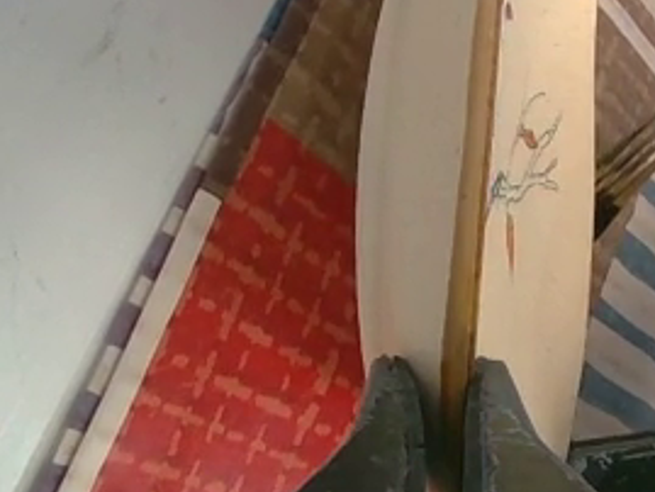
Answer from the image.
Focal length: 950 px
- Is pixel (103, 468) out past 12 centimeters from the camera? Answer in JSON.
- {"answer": true}
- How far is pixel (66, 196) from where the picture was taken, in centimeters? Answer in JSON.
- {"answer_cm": 20.8}
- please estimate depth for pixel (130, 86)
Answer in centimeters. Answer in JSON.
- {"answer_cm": 21.5}
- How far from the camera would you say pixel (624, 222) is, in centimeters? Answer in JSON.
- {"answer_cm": 33.9}
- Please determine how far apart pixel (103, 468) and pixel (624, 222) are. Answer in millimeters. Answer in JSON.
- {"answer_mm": 209}
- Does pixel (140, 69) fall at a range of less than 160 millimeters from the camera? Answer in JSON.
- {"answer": false}
